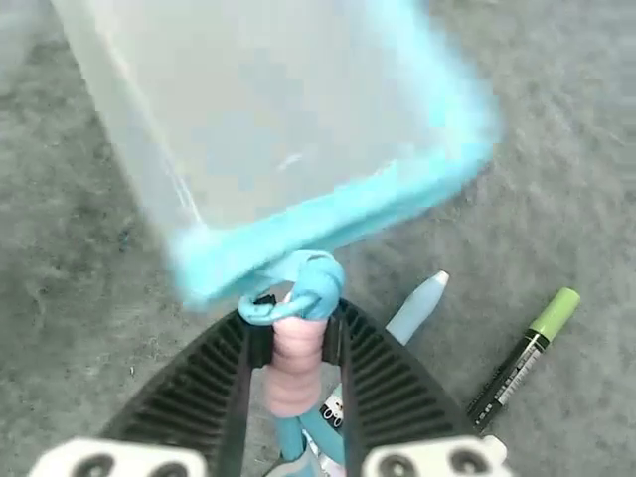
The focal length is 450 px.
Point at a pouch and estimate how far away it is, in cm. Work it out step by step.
Position in the image: (268, 120)
Opposite edges: (117, 159), (431, 21)
Size in the image = √((431 − 117)² + (159 − 21)²) = 343 px
Real size ≈ 15.3 cm
Distance = focal length × real size / size in the image = 450 × 15.3 / 343 = 20.1 cm
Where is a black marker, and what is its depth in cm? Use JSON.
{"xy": [526, 352], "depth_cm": 19.4}
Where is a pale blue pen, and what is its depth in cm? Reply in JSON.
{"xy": [417, 306], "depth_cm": 18.9}
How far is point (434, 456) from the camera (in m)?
0.077
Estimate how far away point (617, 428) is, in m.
0.204
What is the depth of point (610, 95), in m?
0.219
